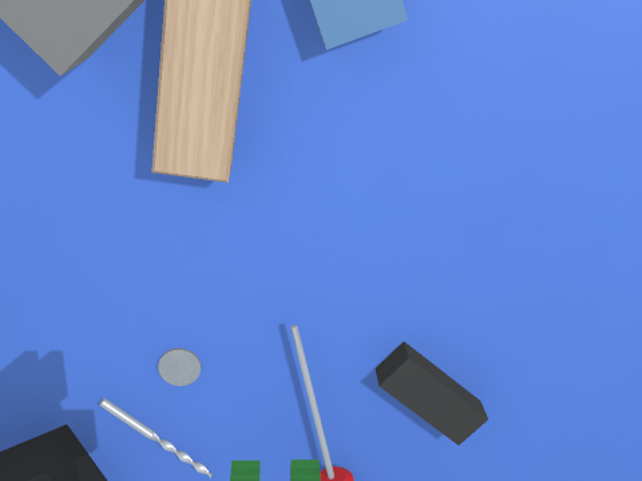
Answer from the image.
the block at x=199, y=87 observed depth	25.7cm
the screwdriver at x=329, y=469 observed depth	33.8cm
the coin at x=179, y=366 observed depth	32.4cm
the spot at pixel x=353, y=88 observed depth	28.2cm
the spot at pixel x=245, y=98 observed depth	28.1cm
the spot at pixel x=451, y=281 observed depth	31.7cm
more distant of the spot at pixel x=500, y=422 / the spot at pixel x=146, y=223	the spot at pixel x=500, y=422
